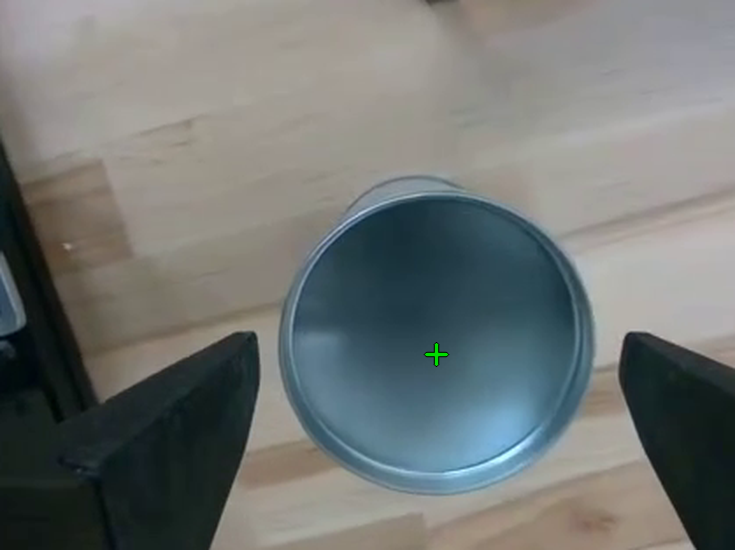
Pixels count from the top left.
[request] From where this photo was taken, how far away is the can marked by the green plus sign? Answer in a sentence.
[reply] The can marked by the green plus sign is at a depth of 127 mm.
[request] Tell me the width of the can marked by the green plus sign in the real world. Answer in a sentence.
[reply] The real width of the can marked by the green plus sign is roughly 67 mm.
